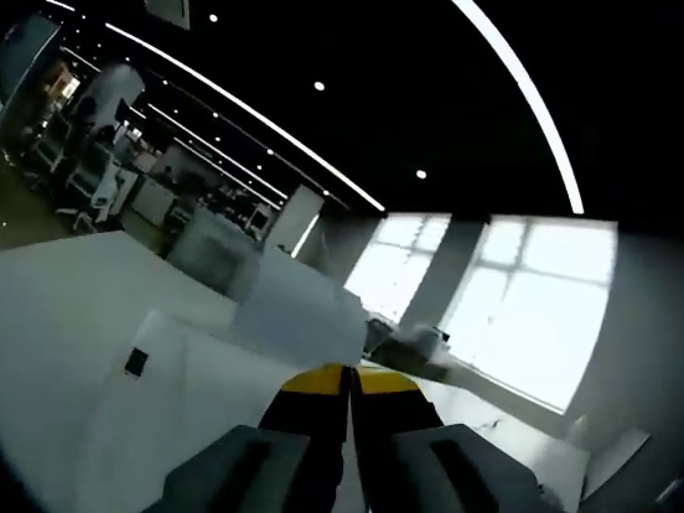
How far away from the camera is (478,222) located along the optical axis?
3234mm

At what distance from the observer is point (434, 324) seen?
3.05m

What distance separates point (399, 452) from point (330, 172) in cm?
567.2

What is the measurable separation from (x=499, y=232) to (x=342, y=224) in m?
3.72

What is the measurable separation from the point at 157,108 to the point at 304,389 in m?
6.66

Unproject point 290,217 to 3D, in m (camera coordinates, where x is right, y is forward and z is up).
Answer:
(-1.123, 5.644, 0.847)

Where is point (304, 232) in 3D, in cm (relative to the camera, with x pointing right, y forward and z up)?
(-84.2, 583.4, 53.6)

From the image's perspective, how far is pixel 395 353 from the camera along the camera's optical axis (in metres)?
2.70

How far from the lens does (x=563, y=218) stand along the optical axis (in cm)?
213.6

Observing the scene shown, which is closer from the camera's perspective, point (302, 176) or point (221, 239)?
point (221, 239)

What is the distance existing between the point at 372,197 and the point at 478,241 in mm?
2441

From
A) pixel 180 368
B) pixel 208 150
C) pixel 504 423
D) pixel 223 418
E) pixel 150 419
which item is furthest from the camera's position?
pixel 208 150

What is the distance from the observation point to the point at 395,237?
4782 millimetres

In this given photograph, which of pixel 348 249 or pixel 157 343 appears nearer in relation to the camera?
pixel 157 343

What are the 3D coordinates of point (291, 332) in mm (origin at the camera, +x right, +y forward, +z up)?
(-71, 357, -108)

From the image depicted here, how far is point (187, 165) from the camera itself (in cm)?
452.8

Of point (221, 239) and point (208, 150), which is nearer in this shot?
point (221, 239)

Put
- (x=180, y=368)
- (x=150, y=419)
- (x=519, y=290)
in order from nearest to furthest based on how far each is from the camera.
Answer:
(x=150, y=419) < (x=180, y=368) < (x=519, y=290)

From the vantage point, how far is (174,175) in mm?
4379

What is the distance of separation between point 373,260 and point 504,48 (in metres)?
4.26

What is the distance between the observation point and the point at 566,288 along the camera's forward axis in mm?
1829

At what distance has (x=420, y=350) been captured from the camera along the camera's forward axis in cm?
248.1

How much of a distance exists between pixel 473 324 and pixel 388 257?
2.28m
